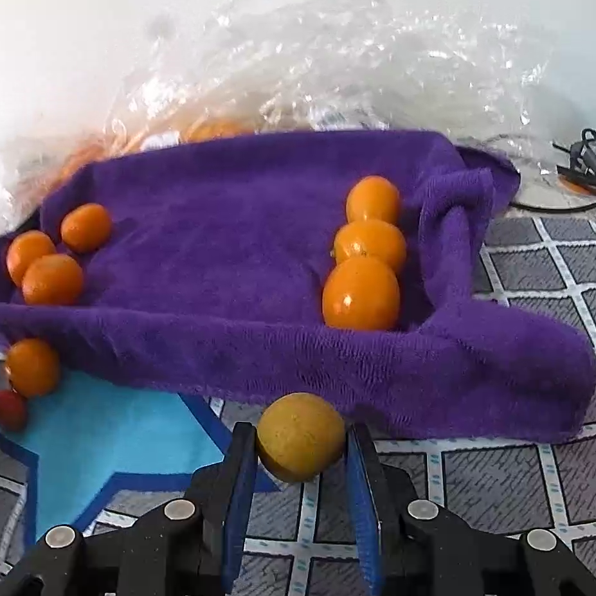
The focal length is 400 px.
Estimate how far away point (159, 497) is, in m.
0.133
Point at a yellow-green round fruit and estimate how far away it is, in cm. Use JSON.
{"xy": [301, 434], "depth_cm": 10.5}
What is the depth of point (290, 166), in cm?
28.3
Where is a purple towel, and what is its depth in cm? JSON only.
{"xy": [202, 295], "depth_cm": 20.4}
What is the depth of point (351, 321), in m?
0.150
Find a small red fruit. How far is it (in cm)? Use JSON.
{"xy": [9, 408], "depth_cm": 15.5}
